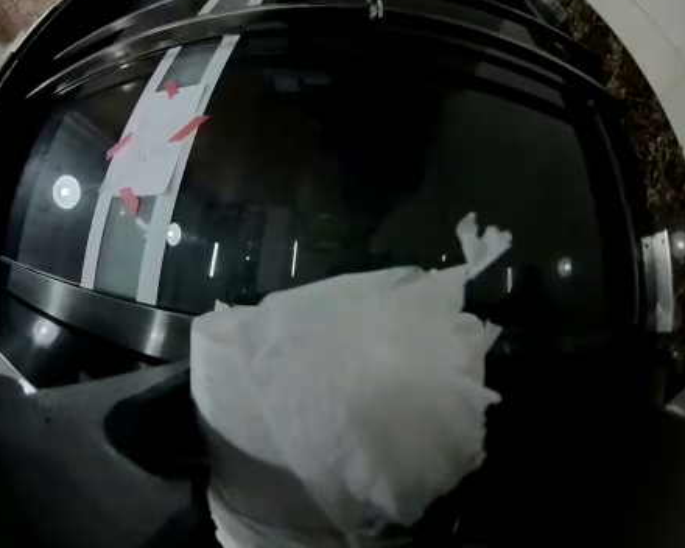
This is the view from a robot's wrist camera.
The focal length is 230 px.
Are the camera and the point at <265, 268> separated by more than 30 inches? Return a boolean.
False
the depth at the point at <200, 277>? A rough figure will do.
I'd say 15 inches.
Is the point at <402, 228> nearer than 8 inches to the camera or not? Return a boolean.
False
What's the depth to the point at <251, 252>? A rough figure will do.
15 inches or so.
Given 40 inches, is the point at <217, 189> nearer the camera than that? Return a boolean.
True
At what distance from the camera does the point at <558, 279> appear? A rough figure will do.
Close to 14 inches.
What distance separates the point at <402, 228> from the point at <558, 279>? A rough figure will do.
Roughly 13 inches in a straight line.
